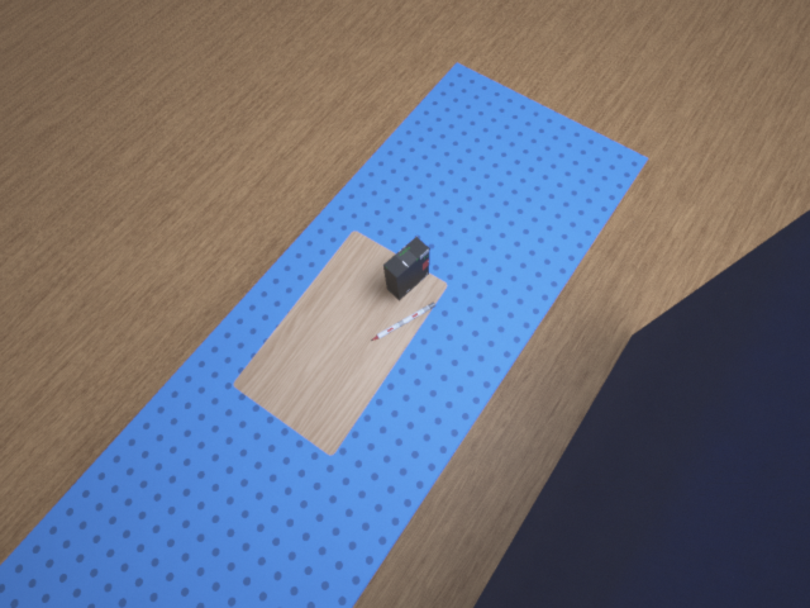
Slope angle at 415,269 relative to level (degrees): 89°
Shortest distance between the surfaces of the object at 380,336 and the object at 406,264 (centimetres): 3.8 cm
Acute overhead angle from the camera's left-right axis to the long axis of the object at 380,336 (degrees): 31°
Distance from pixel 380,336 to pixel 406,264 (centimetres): 15.1 cm
